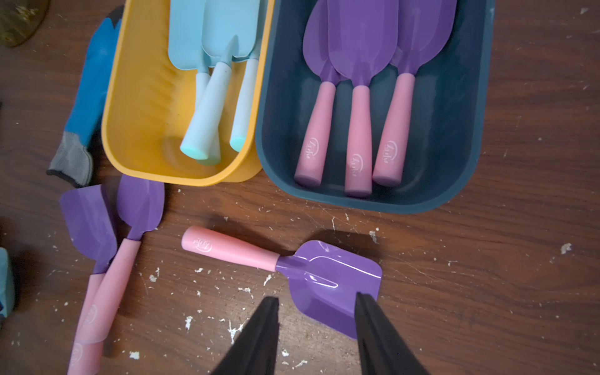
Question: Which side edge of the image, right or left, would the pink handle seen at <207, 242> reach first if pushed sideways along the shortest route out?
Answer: left

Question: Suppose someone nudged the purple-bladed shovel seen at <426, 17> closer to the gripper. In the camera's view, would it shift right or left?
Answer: left

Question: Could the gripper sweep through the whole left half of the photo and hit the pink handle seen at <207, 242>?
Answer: yes

